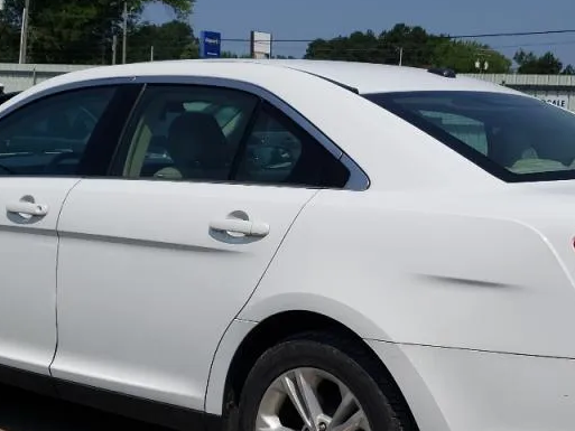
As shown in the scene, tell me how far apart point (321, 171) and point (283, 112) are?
0.34 m

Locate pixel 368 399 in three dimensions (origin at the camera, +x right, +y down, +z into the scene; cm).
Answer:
(26, 59, 420)

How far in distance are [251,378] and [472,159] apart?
1.07 m

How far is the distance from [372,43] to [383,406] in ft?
181

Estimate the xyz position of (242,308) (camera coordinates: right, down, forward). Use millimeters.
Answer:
(-155, 323, 4605)

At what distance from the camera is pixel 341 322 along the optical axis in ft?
14.0

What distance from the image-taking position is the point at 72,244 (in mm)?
5252

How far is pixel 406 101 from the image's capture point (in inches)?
188

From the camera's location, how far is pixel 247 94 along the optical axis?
16.3 feet

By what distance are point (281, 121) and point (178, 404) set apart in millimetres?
1097

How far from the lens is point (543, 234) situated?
3.88 metres

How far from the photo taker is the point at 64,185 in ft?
17.6

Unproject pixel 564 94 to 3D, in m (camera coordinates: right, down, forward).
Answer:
(5.86, -2.55, 28.17)

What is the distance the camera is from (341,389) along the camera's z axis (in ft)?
14.2

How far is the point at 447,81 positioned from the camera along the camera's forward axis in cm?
536

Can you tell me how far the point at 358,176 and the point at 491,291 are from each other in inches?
28.3

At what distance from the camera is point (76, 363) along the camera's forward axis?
523 cm

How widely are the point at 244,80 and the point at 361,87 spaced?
1.53 feet
